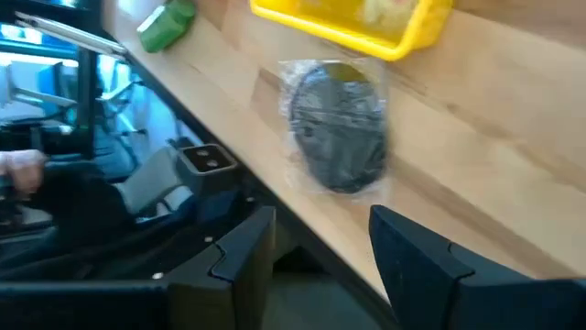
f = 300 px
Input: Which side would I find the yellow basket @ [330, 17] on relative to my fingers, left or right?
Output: I'd say right.
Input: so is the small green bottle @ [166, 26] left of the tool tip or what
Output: Yes.
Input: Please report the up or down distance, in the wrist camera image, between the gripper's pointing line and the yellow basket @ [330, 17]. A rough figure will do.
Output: Should be 8 cm up.
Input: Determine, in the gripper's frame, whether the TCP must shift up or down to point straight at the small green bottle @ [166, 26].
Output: Move the gripper up.
